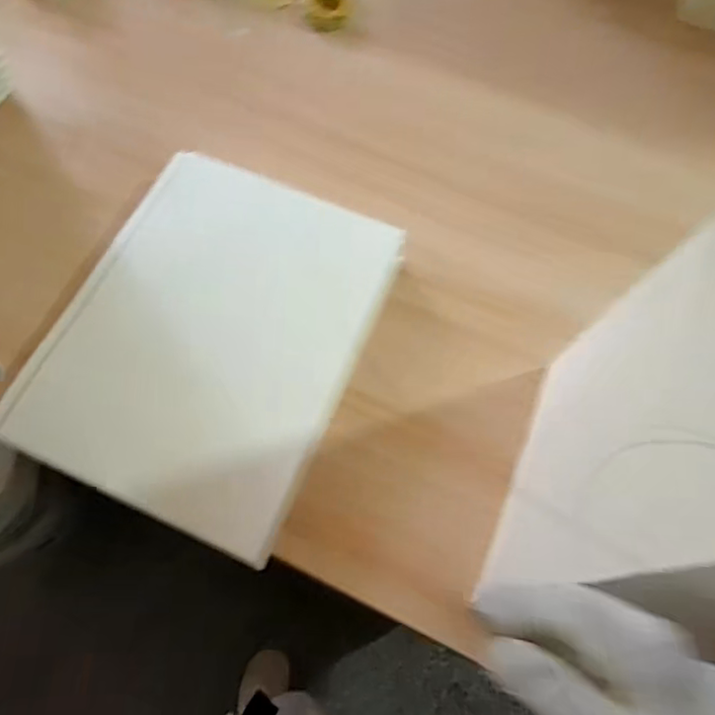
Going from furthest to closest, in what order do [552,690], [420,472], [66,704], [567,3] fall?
1. [66,704]
2. [567,3]
3. [420,472]
4. [552,690]

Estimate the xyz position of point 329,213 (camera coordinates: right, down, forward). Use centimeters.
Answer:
(-3.1, -14.4, 60.1)

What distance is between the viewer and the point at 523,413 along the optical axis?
646mm

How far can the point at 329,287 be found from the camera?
600 mm

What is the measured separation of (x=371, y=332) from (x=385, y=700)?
0.89 m

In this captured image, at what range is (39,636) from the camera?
1.14m

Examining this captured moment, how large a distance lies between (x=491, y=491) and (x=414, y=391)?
12.1 centimetres

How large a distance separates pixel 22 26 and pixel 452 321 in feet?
2.33

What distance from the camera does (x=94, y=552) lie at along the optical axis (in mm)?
1181

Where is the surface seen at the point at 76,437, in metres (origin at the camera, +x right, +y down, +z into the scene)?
(-0.257, 0.074, 0.524)

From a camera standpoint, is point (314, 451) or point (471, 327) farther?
point (471, 327)

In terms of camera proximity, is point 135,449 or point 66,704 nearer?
point 135,449

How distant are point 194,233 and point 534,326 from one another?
385mm

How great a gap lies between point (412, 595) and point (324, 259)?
12.82 inches

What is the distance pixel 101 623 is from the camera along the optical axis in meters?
1.16

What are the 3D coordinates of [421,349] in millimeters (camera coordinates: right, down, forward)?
(66, -10, 674)

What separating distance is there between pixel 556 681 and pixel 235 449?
35.3cm

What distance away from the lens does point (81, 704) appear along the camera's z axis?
1126 mm

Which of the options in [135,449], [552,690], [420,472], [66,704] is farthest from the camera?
[66,704]

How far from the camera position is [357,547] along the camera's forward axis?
57.0cm

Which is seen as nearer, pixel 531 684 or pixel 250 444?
pixel 531 684

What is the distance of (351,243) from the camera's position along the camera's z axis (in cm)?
59.9

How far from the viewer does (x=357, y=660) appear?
123.3 cm
